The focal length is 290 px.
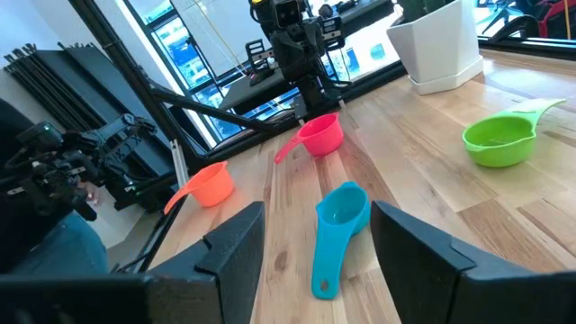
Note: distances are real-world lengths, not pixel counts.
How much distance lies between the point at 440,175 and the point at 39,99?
2.855 m

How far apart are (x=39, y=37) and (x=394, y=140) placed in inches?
121.00

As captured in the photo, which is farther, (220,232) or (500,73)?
(500,73)

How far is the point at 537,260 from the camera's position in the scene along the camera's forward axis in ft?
0.721

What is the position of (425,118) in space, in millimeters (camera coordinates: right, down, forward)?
(216, -74, 480)

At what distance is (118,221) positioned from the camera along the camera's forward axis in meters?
2.871

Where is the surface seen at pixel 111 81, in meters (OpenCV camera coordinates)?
(-1.561, -0.698, 2.472)

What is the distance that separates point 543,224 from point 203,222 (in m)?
0.470

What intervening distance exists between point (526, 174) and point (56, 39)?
10.919 feet

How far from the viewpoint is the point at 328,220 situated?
13.63 inches

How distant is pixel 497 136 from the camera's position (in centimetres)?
33.0

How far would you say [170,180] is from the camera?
811mm

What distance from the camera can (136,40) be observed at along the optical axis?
3.068 m

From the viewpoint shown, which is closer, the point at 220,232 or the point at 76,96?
the point at 220,232

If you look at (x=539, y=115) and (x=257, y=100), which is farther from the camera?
(x=257, y=100)

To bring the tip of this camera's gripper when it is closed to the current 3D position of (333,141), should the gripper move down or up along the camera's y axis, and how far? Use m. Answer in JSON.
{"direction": "up", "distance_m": 0.056}

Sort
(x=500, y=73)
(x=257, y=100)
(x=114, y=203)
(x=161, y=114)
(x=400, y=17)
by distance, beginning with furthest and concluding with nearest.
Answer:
(x=257, y=100)
(x=114, y=203)
(x=161, y=114)
(x=400, y=17)
(x=500, y=73)

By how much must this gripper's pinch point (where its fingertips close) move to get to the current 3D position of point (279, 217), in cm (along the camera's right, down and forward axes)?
(-3.2, 6.1, 32.2)

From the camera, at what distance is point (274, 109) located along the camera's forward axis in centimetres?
86.3

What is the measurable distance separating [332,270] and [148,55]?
3531 mm

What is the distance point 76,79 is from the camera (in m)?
2.246

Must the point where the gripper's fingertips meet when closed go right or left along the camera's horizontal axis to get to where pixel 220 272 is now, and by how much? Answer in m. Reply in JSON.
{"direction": "left", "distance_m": 0.025}

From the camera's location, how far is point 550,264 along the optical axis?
0.701 feet

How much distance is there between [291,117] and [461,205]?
0.505 metres

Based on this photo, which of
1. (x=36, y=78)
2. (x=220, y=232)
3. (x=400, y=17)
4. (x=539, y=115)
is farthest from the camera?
(x=36, y=78)

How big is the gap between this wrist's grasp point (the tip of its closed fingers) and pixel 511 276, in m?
0.064

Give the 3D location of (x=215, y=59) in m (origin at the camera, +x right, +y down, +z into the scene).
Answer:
(-0.891, -1.175, 3.310)
